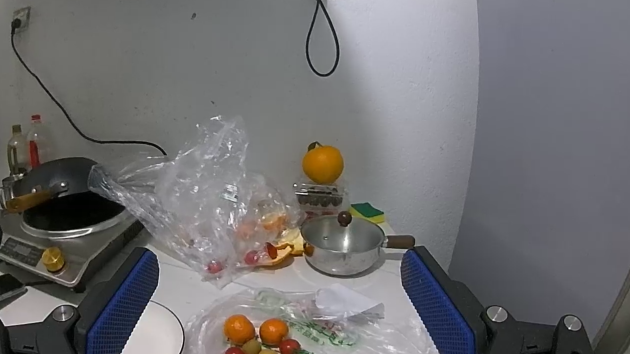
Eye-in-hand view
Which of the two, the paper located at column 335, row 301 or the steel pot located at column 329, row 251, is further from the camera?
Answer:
the steel pot
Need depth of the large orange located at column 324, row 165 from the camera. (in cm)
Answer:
approximately 69.2 cm
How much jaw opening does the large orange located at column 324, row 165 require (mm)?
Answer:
approximately 95 mm
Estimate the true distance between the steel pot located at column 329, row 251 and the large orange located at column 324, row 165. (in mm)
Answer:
approximately 222 mm
